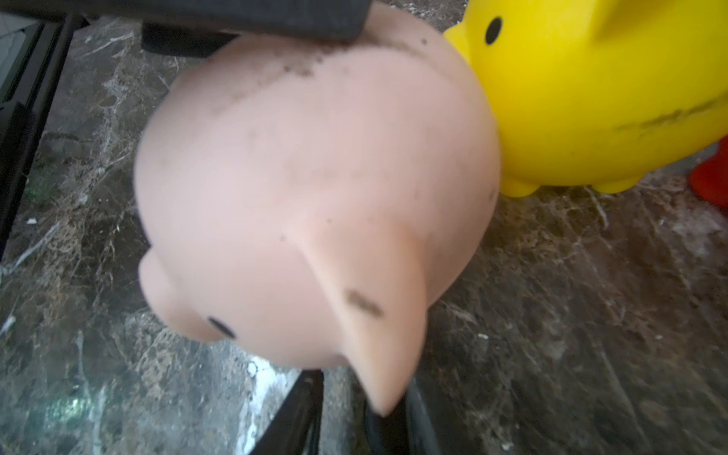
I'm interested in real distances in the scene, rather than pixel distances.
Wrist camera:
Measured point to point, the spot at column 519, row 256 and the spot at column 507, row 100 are 7.2 cm apart.
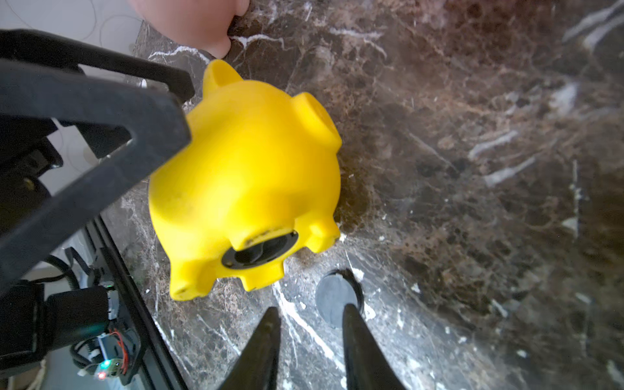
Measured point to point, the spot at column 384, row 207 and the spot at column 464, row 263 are 5.3 cm apart.
